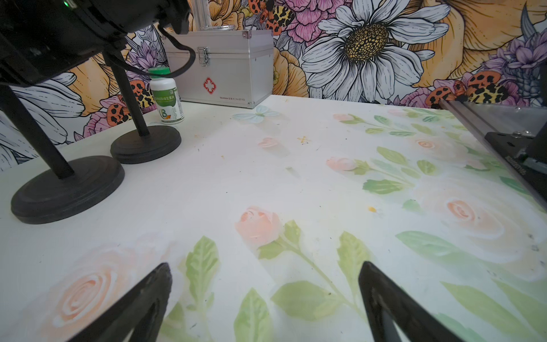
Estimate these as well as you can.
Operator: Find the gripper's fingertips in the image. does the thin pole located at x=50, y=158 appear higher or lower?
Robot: higher
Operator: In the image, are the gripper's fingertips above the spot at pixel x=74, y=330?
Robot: yes
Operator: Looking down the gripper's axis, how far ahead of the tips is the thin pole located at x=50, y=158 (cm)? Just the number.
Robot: 16.1
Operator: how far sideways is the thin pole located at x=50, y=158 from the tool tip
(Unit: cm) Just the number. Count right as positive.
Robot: -28.0
